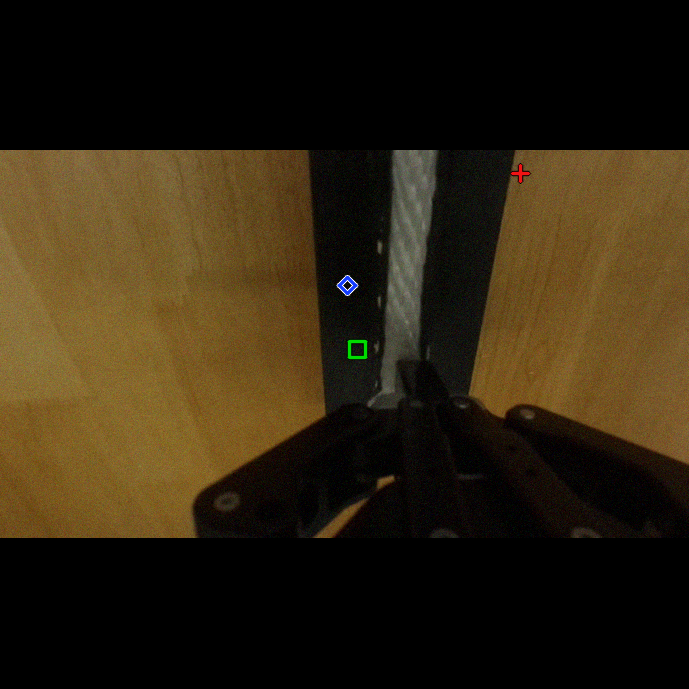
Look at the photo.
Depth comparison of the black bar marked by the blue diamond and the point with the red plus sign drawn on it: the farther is the point with the red plus sign drawn on it.
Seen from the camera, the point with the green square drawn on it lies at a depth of 0.17 meters.
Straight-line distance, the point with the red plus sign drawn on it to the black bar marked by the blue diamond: 0.11 meters.
